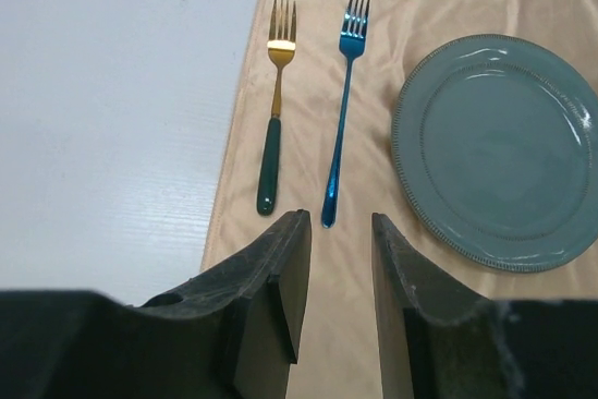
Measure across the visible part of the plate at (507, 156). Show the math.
Actual size ≈ 21.9 cm
Opposite edges: (450, 43), (561, 264)
Apparent size = √((561 − 450)² + (264 − 43)²) = 247 px
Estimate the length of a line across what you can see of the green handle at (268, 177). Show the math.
Actual size ≈ 8.2 cm
Opposite edges: (264, 215), (275, 116)
Apparent size = √((275 − 264)² + (215 − 116)²) = 100 px
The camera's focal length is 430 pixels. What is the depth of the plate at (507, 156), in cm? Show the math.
Depth = focal length × actual size / apparent size = 430 × 21.9 / 247 = 38.1 cm
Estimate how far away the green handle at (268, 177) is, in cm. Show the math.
Depth = focal length × actual size / apparent size = 430 × 8.2 / 100 = 35.3 cm
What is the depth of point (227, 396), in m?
0.065
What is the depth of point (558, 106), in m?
0.409
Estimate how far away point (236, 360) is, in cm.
6.2
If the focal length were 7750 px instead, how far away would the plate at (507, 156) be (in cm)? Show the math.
Depth = focal length × actual size / apparent size = 7750 × 21.9 / 247 = 687.1 cm
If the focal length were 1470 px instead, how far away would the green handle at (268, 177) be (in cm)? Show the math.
Depth = focal length × actual size / apparent size = 1470 × 8.2 / 100 = 120.5 cm
